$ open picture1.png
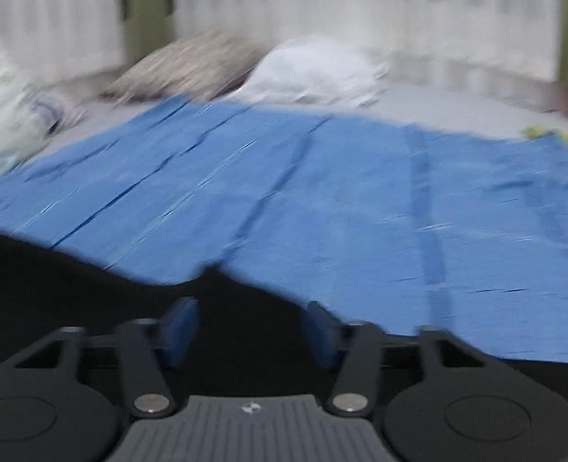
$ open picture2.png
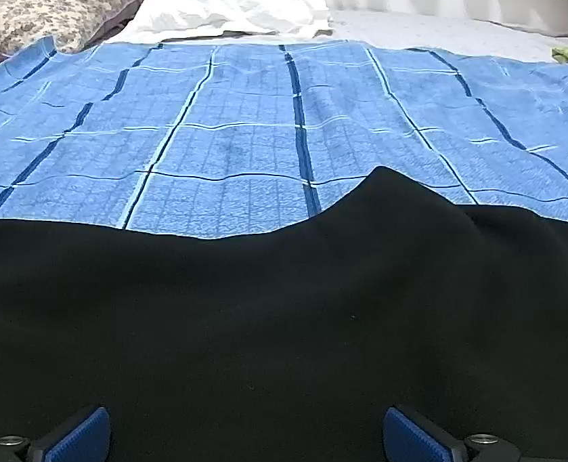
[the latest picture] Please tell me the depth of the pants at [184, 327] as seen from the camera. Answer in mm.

About 186 mm.

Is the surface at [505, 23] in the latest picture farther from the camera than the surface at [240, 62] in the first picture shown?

Yep.

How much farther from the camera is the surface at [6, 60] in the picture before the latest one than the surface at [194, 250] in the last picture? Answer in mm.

404 mm.

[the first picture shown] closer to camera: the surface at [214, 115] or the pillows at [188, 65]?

The surface at [214, 115].

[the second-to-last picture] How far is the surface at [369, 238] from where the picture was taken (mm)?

About 353 mm.

